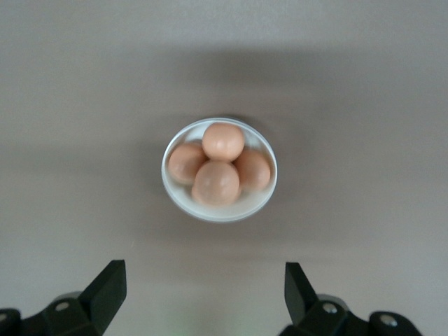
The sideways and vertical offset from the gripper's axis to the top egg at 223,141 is 0.010 m to the right and 0.074 m up.
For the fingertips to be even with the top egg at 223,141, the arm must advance 0.105 m.
